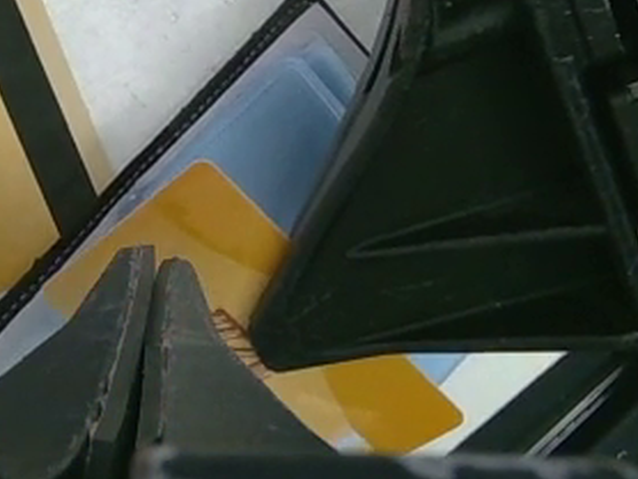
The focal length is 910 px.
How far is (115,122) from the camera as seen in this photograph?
0.225m

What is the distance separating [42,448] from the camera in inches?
2.84

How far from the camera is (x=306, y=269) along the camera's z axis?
0.586ft

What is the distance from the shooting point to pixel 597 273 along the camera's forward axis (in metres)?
0.168

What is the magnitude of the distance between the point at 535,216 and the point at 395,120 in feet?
0.098

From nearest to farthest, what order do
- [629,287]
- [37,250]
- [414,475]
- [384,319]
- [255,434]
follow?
[414,475] → [255,434] → [629,287] → [384,319] → [37,250]

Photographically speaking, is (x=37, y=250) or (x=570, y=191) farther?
(x=37, y=250)

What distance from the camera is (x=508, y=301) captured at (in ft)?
0.579

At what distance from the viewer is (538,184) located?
0.533 ft

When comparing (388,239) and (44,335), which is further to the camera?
(44,335)

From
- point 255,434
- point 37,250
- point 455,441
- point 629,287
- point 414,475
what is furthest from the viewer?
point 455,441

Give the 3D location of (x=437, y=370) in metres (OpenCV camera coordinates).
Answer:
(0.032, 0.036, 0.259)

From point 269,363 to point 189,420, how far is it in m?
0.111

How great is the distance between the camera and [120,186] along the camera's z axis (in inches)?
8.83

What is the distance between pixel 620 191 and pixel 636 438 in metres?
0.184

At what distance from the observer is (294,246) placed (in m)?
0.179

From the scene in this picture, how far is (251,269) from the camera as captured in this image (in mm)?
190

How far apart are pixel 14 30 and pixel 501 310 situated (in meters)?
0.130

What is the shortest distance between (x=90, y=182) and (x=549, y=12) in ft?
0.422

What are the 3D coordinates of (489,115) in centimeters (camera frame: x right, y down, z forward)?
(2.8, -2.1, 15.6)

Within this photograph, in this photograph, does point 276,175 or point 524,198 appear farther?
point 276,175

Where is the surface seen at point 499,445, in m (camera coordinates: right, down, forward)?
(0.053, 0.062, 0.287)

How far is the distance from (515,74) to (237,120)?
0.091m
